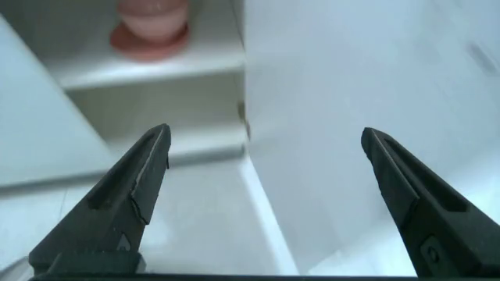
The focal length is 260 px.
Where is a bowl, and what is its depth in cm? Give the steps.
Position in the image: (155, 18)
Edge pixels: (123, 21), (186, 21)
Span in pixels = 186 - 123 = 63 px
Physical span ~ 12.3 cm
Distance from the camera = focal length * physical span / span in pixels = 260 * 12.3 / 63 = 50.8 cm
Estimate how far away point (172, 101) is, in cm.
83.7
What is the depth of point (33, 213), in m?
0.76
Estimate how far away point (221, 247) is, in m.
0.69
